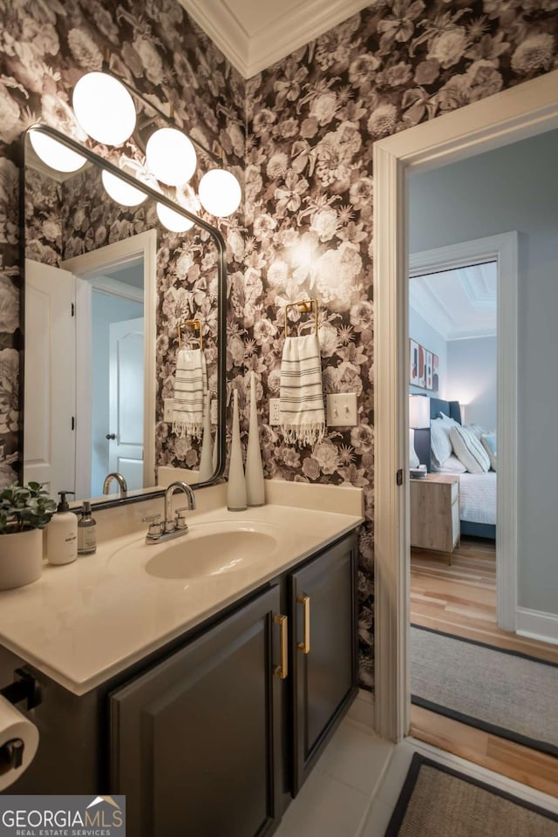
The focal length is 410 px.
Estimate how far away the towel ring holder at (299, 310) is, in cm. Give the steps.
Endpoints: (301, 300), (301, 335)
Physical size ≈ 14.2 cm
Apparent size = 335 − 300 = 35 px
Depth = focal length × physical size ÷ apparent size = 410 × 14.2 ÷ 35 = 166.3 cm
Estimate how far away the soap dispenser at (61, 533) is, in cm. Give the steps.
Endpoints: (61, 491), (61, 566)
Physical size ≈ 19.1 cm
Apparent size = 566 − 491 = 75 px
Depth = focal length × physical size ÷ apparent size = 410 × 19.1 ÷ 75 = 104.4 cm
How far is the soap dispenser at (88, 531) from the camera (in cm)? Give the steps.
Endpoints: (87, 501), (86, 555)
Physical size ≈ 14.9 cm
Apparent size = √((87 − 86)² + (555 − 501)²) = 54 px
Depth = focal length × physical size ÷ apparent size = 410 × 14.9 ÷ 54 = 113.1 cm
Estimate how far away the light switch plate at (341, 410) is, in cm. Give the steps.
Endpoints: (341, 393), (341, 427)
Physical size ≈ 13.3 cm
Apparent size = 427 − 393 = 34 px
Depth = focal length × physical size ÷ apparent size = 410 × 13.3 ÷ 34 = 160.4 cm
